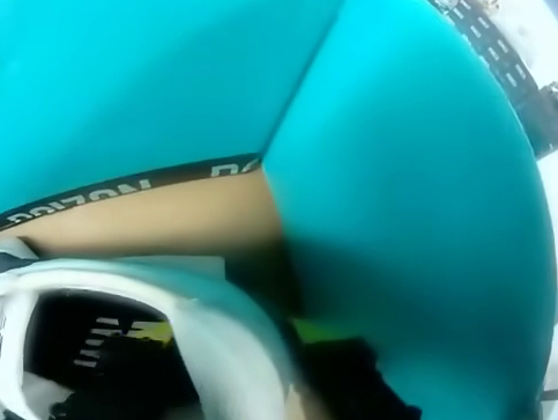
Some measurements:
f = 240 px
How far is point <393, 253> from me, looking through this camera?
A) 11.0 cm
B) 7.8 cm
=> B
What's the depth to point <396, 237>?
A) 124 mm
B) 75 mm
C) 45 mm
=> B
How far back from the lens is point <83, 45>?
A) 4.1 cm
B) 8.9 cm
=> A
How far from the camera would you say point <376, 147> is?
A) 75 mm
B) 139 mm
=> A
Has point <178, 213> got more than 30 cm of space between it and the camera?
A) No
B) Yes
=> A
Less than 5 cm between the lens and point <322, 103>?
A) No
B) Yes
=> A
